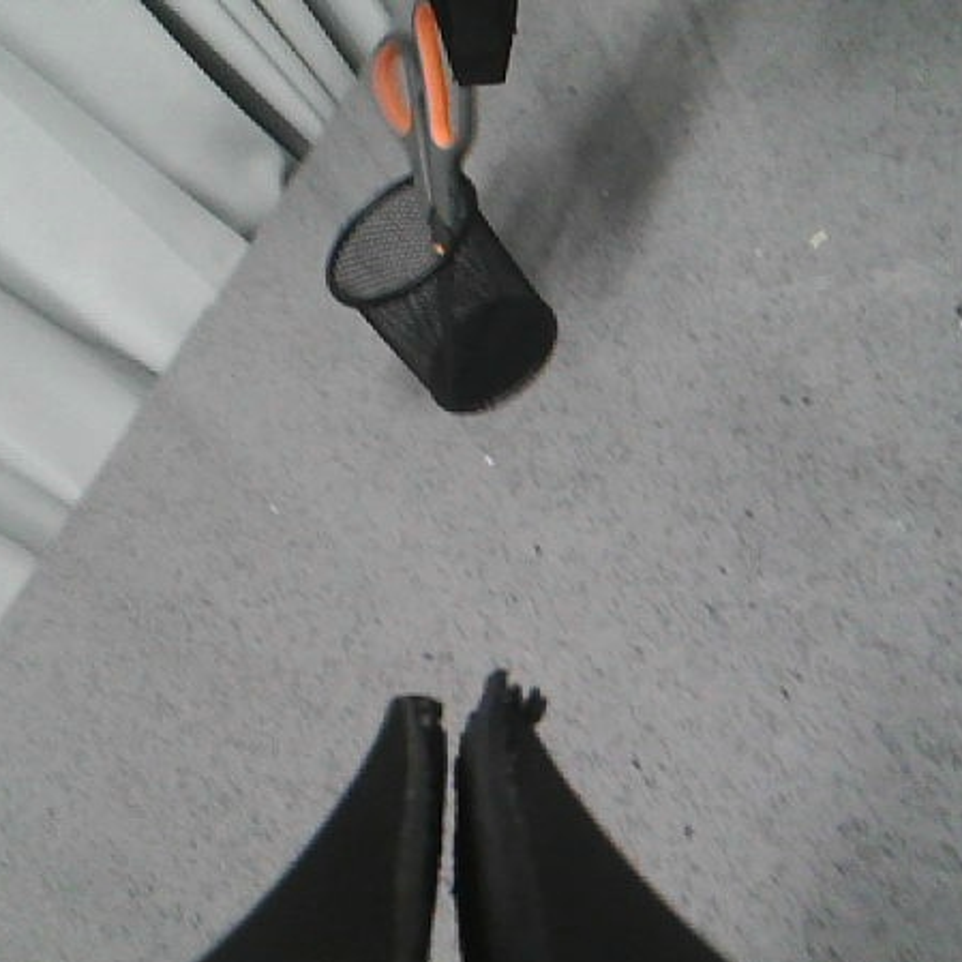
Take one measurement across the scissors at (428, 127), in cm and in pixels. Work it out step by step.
True size ≈ 3.8 cm
Edge pixels: (400, 139), (474, 109)
Apparent size = √((474 − 400)² + (139 − 109)²) = 80 px
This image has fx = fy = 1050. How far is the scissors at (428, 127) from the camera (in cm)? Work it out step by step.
Distance from the camera = focal length × true size / apparent size = 1050 × 3.8 / 80 = 49.9 cm
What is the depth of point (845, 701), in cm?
37.8
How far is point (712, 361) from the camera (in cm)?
50.5
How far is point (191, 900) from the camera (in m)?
0.48
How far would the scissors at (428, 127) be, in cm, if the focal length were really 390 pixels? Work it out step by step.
Distance from the camera = focal length × true size / apparent size = 390 × 3.8 / 80 = 18.5 cm
